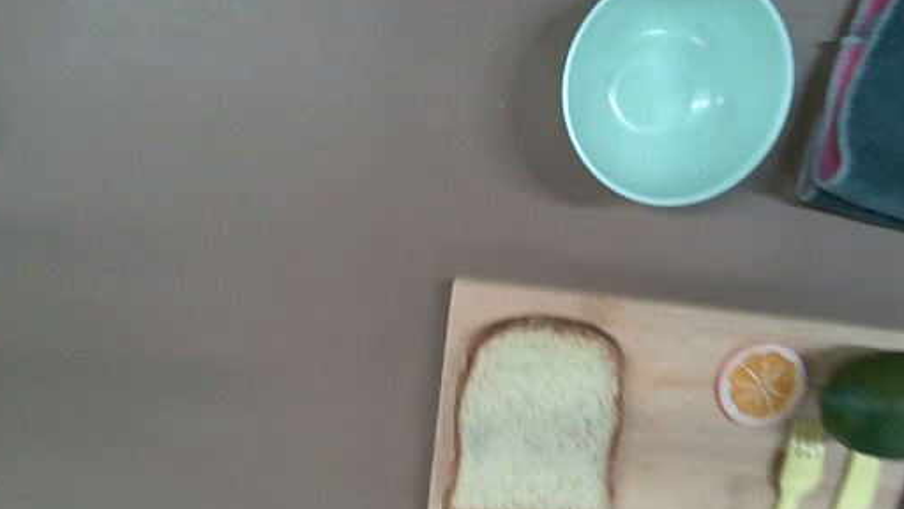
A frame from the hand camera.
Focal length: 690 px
To fit around the orange slice at (760, 384), the fingers should spread 57 millimeters.
Seen from the camera, the cutting board at (693, 476) lies at a depth of 470 millimeters.
The direct distance between the cutting board at (693, 476) and the pale slice at (539, 402) works out to 121 millimeters.
